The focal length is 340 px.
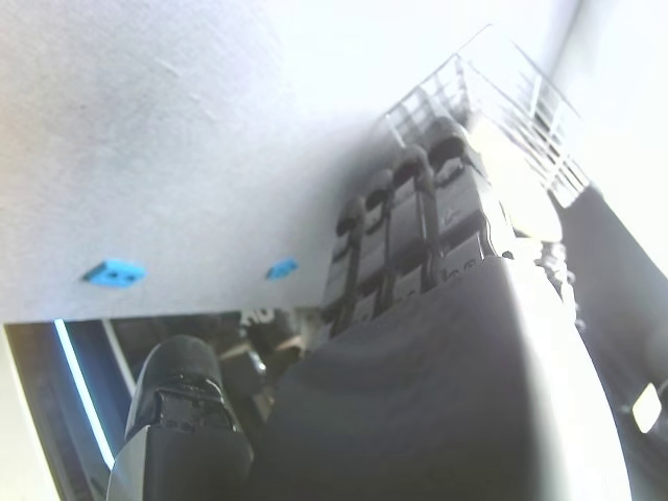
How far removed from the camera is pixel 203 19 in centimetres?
17.5

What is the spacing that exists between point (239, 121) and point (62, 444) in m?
0.494

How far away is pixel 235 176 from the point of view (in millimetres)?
297

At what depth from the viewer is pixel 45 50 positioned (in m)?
0.148

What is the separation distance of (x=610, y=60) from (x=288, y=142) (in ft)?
1.205

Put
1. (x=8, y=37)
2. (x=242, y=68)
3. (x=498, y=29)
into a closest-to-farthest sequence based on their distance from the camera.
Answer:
1. (x=8, y=37)
2. (x=242, y=68)
3. (x=498, y=29)

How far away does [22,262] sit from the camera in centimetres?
24.6

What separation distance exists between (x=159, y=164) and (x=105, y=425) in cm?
45.4

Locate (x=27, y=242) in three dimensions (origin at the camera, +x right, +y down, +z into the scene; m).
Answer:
(-0.230, -0.017, 0.234)

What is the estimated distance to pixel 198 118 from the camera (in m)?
0.226

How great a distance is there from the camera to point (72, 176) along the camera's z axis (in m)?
0.211

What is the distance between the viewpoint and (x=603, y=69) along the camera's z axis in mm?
386

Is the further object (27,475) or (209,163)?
(27,475)

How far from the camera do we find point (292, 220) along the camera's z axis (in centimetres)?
42.5

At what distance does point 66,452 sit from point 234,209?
1.342ft

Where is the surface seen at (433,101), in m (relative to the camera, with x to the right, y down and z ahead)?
(0.080, -0.174, 0.362)

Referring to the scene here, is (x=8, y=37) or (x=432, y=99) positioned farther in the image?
(x=432, y=99)

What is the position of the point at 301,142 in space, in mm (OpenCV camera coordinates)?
(-50, -110, 305)

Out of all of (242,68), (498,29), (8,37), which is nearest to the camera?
(8,37)

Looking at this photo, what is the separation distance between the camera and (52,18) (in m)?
0.140

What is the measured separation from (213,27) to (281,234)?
0.901 ft

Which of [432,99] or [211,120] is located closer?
[211,120]

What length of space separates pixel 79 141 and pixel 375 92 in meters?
0.219
